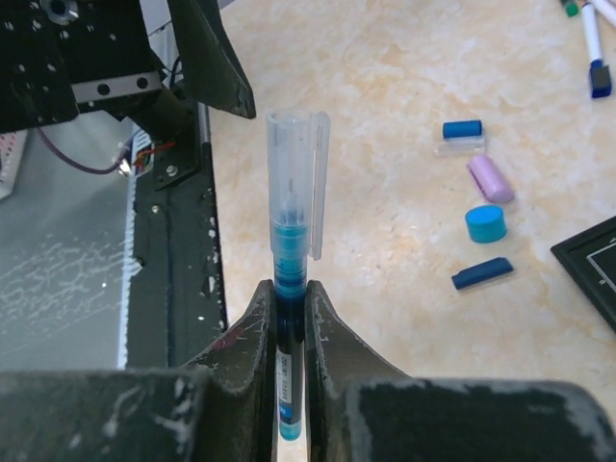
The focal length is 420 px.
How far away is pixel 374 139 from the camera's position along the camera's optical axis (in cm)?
41.5

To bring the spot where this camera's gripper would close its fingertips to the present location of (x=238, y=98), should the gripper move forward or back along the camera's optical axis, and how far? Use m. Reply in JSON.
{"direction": "forward", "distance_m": 0.025}

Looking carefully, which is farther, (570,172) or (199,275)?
(199,275)

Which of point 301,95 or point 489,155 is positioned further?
point 301,95

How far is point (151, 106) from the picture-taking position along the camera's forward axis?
50.9cm

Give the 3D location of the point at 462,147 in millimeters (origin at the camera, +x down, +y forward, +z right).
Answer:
(-72, 360, 133)

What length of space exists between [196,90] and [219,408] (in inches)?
7.61

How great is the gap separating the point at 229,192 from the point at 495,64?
0.301 m

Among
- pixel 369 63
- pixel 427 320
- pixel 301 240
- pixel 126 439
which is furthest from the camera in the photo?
pixel 369 63

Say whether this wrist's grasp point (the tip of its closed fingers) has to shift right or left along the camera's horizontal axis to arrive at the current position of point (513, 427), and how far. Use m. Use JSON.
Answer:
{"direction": "right", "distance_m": 0.021}

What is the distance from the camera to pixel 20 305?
54.1cm

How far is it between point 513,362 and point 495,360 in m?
0.011

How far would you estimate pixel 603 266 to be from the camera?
0.843 ft

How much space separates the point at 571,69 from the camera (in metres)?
0.354

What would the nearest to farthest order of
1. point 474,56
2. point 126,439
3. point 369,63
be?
1. point 126,439
2. point 474,56
3. point 369,63

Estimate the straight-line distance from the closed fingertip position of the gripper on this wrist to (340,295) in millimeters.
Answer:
209

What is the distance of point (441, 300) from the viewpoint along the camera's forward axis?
0.313 metres

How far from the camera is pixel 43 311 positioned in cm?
51.4

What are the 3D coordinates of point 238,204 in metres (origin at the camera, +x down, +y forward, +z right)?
(-0.029, 0.459, -0.077)

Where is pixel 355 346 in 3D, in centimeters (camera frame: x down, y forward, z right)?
(2.5, 9.0, 1.0)

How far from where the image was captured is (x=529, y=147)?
338 millimetres

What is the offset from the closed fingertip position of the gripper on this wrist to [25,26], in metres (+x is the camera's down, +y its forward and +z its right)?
(-0.112, 0.033, -0.120)

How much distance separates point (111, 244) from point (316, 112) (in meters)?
0.299

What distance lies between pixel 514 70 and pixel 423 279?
8.49 inches

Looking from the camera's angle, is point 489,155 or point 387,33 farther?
point 387,33

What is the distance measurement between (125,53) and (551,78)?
0.340 m

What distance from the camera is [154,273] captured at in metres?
0.456
